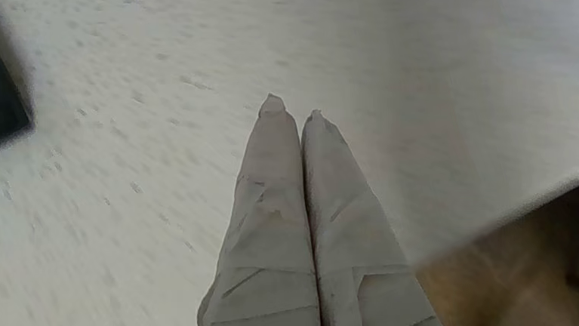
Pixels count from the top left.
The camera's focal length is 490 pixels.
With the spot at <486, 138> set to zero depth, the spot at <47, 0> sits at -44 mm.
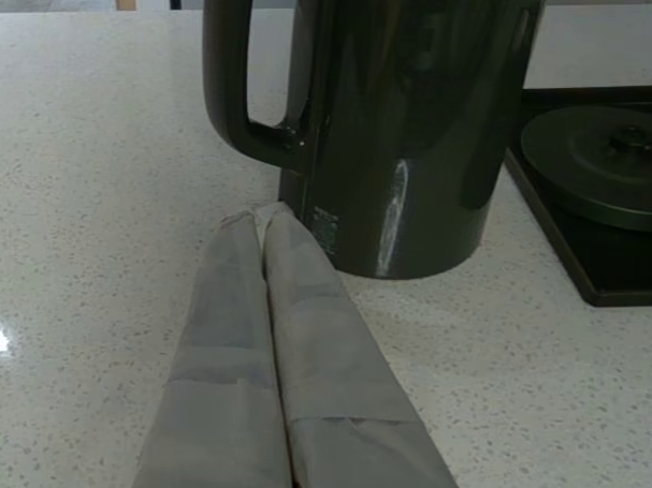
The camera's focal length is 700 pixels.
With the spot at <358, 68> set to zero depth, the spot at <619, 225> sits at 132 mm.
